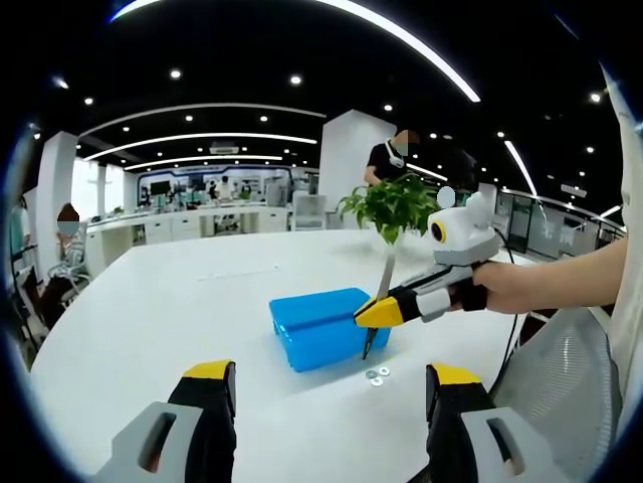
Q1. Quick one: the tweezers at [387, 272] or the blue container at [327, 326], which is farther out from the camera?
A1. The blue container.

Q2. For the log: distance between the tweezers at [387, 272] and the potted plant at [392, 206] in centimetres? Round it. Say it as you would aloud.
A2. Fifty-one centimetres.

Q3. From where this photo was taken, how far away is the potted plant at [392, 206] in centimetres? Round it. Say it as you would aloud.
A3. Sixty-eight centimetres.

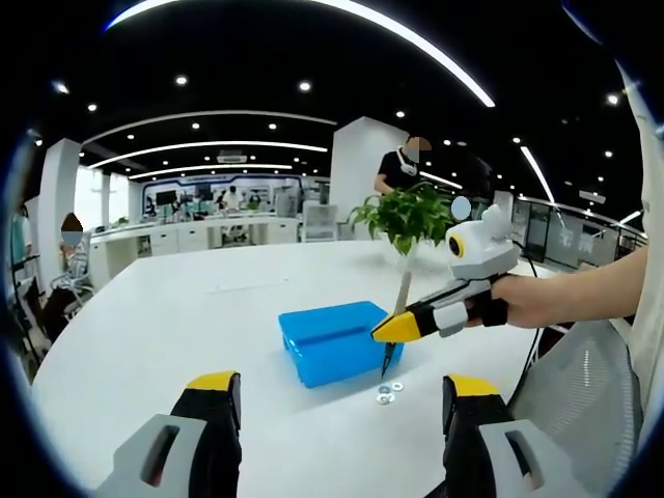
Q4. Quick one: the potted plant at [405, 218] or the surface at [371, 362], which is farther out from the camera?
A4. The potted plant at [405, 218].

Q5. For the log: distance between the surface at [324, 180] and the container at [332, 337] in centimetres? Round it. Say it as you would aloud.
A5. Five hundred fifty-two centimetres.

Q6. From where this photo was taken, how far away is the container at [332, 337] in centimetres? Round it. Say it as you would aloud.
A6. Thirty-six centimetres.

